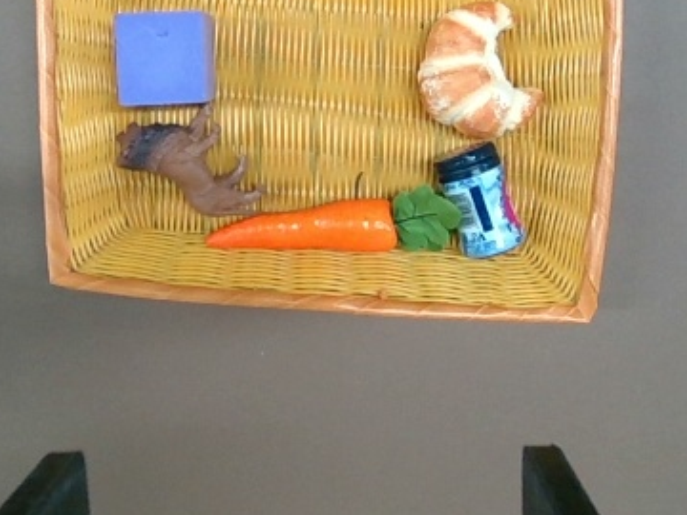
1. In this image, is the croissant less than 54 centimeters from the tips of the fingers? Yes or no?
yes
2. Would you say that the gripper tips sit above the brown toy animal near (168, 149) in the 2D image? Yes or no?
No.
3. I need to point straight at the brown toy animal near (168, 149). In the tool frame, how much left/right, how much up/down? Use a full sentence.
To line the gripper up with the brown toy animal near (168, 149) in its own frame, it should move 12.2 centimeters left and 4.5 centimeters up.
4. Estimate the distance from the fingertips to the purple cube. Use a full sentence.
The distance separating the purple cube from the fingertips is 38.5 centimeters.
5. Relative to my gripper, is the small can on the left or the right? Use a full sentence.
To reach the small can, the hand has to go right.
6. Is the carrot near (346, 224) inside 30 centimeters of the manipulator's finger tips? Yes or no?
no
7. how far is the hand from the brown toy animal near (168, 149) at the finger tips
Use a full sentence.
The distance separating the brown toy animal near (168, 149) from the fingertips is 40.2 centimeters.
